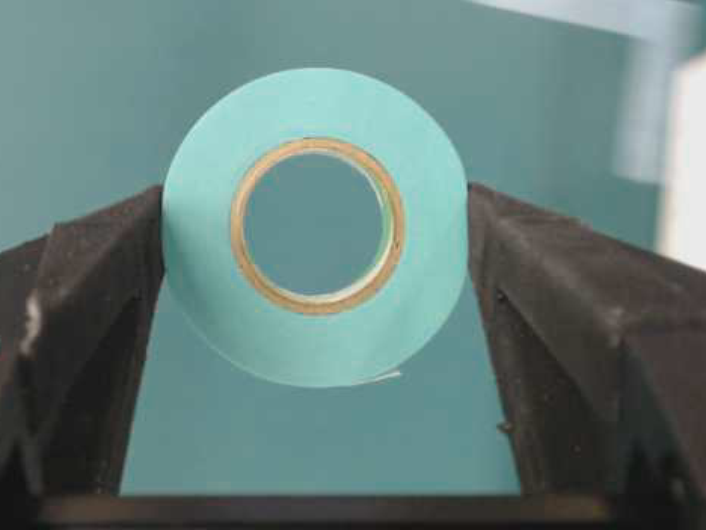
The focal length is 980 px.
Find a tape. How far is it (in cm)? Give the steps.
Location: (341, 337)
Edge pixels: (315, 70), (315, 385)
Size in the image = 385 - 70 = 315 px
Physical size ≈ 5.4 cm
Distance = focal length * physical size / size in the image = 980 * 5.4 / 315 = 16.8 cm
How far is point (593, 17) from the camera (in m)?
0.37
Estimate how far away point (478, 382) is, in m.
0.35
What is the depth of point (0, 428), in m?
0.08
